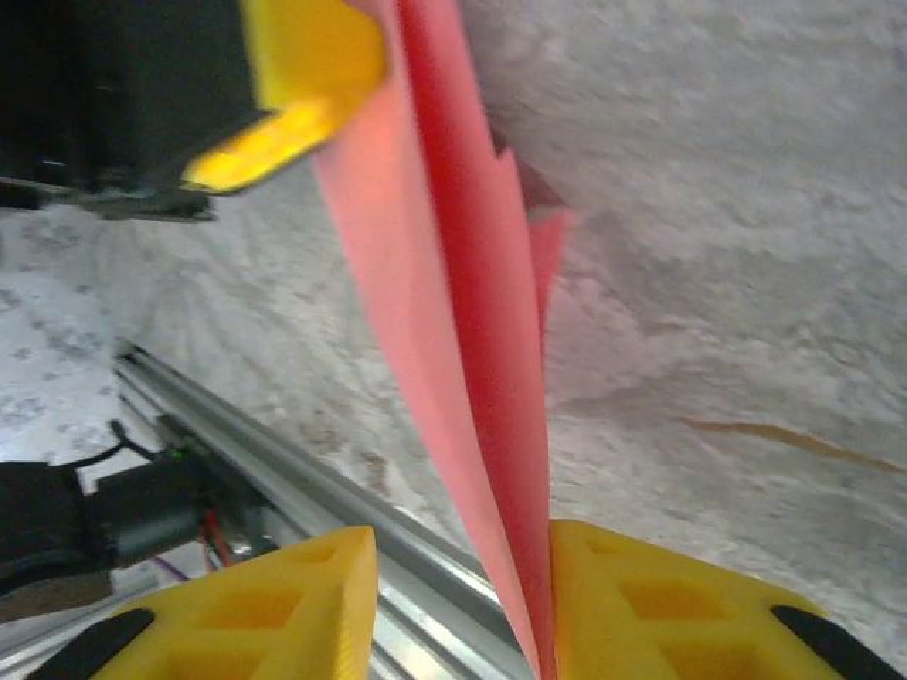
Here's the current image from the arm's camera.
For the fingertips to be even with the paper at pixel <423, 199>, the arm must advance 78 millimeters.
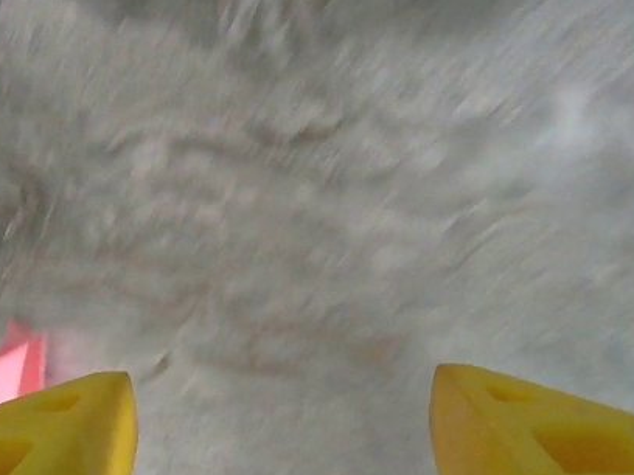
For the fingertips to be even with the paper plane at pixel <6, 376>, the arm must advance 149 millimeters.
